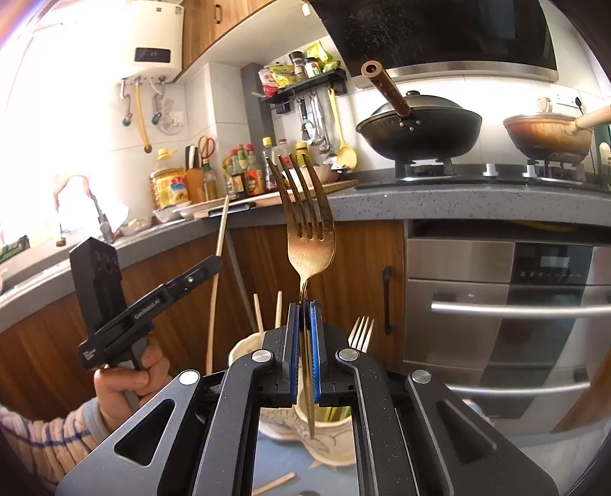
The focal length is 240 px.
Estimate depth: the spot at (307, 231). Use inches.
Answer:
5.5 inches
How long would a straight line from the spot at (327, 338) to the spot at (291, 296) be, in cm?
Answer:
50.2 centimetres
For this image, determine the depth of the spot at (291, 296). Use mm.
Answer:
587 millimetres
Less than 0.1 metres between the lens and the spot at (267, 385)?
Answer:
Yes
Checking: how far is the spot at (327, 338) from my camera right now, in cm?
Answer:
9.2 centimetres
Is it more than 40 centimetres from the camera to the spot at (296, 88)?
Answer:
Yes
